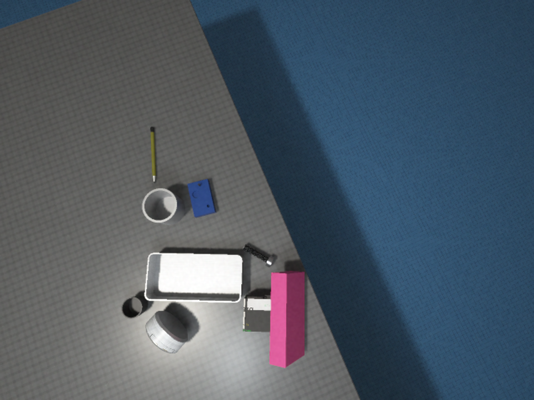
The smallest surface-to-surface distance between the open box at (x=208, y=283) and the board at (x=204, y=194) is 8.1 centimeters.
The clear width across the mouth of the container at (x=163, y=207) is 6.3 centimeters.
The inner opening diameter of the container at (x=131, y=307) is 3.9 centimeters.
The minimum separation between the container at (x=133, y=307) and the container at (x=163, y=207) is 16.0 centimeters.
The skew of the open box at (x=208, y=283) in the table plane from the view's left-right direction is 1 deg.
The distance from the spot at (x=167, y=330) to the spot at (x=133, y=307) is 12.6 centimeters.
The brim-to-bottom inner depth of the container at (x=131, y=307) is 2.9 centimeters.
